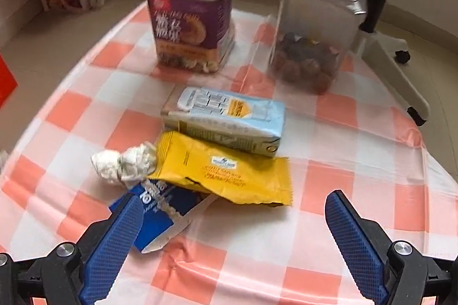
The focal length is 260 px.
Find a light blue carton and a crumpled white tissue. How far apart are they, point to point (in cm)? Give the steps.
Light blue carton: at (227, 118), depth ≈ 24.6 cm
Crumpled white tissue: at (121, 162), depth ≈ 22.4 cm
Difference in the image plane ≈ 10.6 cm
Depth difference = 24.6 - 22.4 = 2.2 cm
Distance = sqrt(difference in the image plane^2 + depth difference^2) = sqrt(10.6^2 + 2.2^2) = 10.8 cm
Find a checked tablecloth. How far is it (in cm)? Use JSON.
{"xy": [240, 304], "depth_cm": 18.5}
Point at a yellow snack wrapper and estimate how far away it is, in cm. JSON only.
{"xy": [223, 173], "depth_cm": 23.0}
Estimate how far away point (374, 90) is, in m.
0.338
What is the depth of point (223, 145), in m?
0.256
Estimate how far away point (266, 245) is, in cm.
21.8
